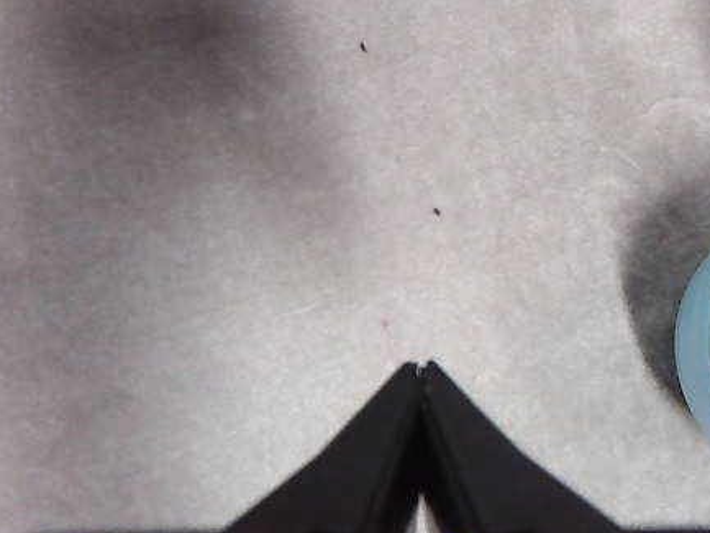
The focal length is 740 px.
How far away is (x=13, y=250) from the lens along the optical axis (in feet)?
0.876

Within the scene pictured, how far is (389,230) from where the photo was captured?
11.49 inches

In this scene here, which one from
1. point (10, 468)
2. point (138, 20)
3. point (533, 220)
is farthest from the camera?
point (533, 220)

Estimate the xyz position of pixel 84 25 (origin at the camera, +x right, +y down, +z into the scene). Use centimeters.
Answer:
(-9.8, -8.8, 27.9)

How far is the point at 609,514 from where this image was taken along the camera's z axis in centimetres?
29.8

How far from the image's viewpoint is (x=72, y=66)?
27.7 cm

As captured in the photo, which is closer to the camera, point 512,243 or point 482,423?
point 482,423

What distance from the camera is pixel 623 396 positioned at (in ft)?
1.000

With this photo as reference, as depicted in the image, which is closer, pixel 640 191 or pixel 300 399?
pixel 300 399

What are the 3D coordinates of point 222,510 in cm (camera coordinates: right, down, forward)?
(-4.6, 8.5, 27.1)

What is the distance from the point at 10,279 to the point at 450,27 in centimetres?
19.2

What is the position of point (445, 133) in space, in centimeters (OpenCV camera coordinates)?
(3.7, -5.4, 30.0)

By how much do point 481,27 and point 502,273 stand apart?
0.343ft

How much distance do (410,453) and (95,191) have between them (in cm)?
20.2

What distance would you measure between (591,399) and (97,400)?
0.188 metres

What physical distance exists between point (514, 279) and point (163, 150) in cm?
14.5

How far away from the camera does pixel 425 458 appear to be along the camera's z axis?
0.113m

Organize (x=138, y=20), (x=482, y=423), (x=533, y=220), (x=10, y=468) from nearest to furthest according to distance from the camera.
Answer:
(x=482, y=423) → (x=10, y=468) → (x=138, y=20) → (x=533, y=220)

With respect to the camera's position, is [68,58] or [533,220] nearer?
[68,58]

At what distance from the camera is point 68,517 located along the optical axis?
0.859 ft

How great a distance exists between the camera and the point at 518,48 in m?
0.310

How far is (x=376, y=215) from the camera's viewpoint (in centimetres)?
29.2

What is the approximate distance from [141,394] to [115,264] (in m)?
0.046
